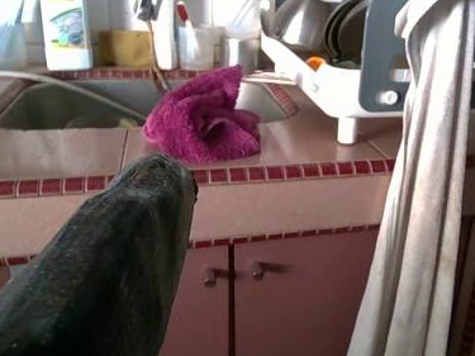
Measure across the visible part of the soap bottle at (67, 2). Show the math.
Actual size ≈ 7.2 cm
Opposite edges: (41, 5), (85, 1)
Size in pixels = √((85 − 41)² + (5 − 1)²) = 44 px
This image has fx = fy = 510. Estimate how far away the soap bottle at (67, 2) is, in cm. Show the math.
Depth = focal length × actual size / size in pixels = 510 × 7.2 / 44 = 83.5 cm
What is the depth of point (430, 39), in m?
0.505
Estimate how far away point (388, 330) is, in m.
0.612
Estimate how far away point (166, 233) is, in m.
0.082
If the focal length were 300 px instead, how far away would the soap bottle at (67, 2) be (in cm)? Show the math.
Depth = focal length × actual size / size in pixels = 300 × 7.2 / 44 = 49.1 cm
